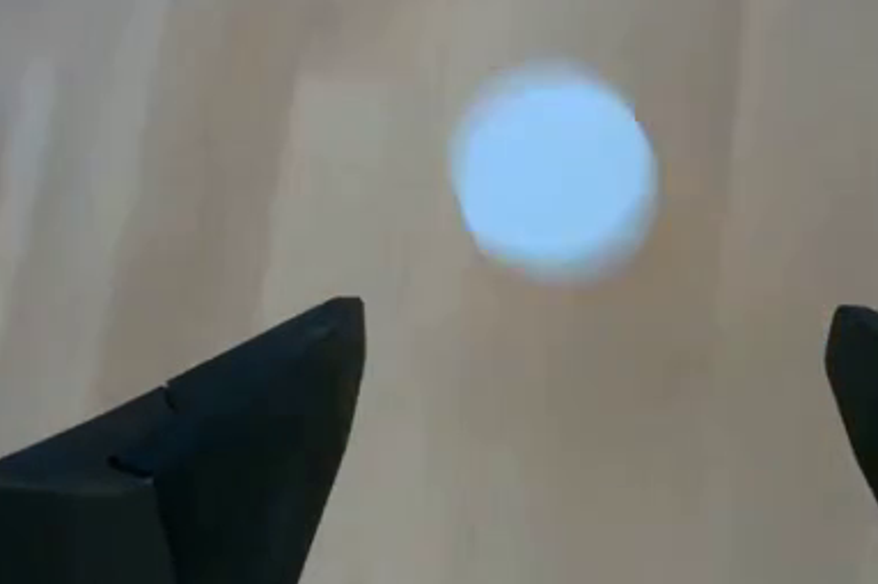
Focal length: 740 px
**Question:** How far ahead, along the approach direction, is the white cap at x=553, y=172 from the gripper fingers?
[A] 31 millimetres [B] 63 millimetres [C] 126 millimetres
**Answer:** [B]

